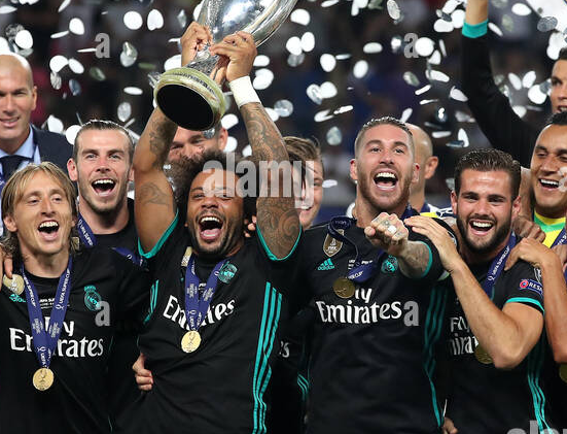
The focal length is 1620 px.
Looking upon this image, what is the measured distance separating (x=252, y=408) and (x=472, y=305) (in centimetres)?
70

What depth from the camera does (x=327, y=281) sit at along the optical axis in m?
4.74

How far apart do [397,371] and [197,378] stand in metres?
0.58

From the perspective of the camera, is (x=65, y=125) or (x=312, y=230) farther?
(x=65, y=125)

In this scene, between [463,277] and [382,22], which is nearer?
[463,277]

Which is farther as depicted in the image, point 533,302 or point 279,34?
point 279,34

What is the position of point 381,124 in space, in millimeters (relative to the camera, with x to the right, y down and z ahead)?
(291, -276, 4820)

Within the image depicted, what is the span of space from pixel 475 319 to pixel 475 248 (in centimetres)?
30

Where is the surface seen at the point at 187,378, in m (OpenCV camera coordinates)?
(-0.28, 0.47, 4.66)

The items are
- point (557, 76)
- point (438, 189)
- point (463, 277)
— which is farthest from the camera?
point (438, 189)

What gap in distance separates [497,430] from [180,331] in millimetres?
961

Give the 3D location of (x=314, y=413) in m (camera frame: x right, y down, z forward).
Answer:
(0.09, 0.57, 4.69)

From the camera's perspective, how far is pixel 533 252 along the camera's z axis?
457 cm

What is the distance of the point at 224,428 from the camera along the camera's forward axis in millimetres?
4618

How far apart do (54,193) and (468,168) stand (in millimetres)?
1225

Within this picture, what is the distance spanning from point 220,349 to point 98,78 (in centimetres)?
233

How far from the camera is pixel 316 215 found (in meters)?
6.03

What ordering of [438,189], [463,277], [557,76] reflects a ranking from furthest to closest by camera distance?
[438,189], [557,76], [463,277]

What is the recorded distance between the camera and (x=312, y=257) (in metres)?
4.77

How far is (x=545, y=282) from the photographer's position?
14.9 ft

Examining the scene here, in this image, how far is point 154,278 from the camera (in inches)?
189

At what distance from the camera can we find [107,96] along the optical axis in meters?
6.70

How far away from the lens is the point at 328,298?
473 centimetres
